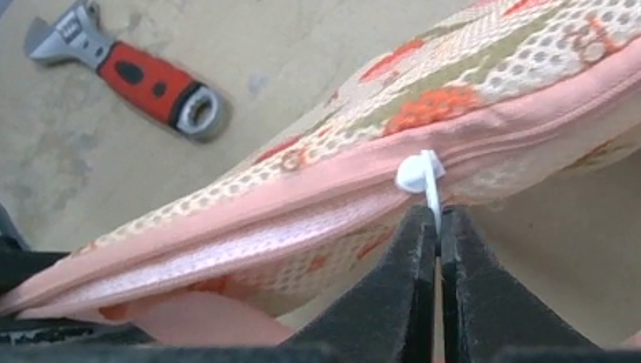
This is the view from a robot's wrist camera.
[INFO] far object pixel [0, 165] vs pixel [463, 180]: Pixel [0, 165].
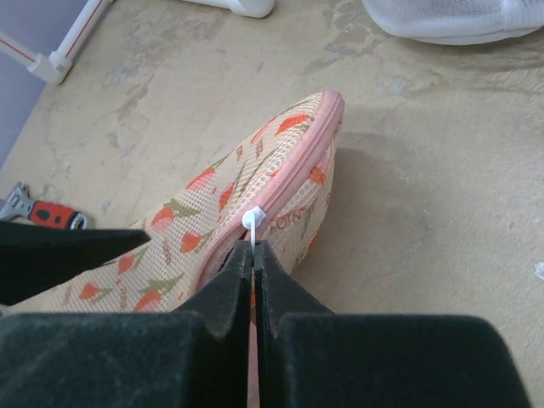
[INFO] far object pixel [54, 191] vs pixel [21, 240]: Pixel [54, 191].
